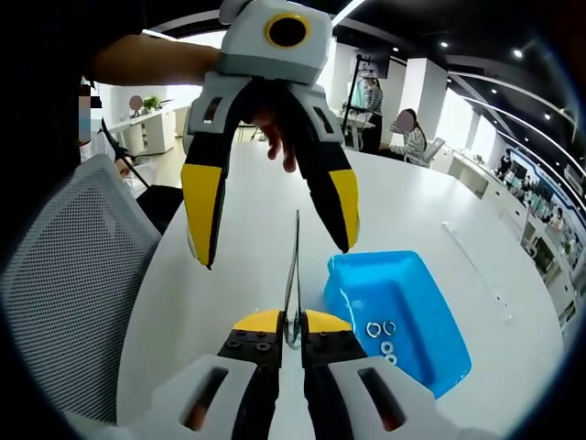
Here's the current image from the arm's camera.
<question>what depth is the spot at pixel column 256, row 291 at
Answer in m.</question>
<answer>0.203 m</answer>
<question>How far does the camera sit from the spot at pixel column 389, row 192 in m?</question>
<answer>0.445 m</answer>
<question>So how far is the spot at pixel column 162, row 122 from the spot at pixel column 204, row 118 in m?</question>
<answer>3.291 m</answer>
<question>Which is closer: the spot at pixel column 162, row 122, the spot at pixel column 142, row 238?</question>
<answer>the spot at pixel column 142, row 238</answer>
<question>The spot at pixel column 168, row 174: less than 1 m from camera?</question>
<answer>no</answer>
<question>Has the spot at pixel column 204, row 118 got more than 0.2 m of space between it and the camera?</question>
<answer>no</answer>
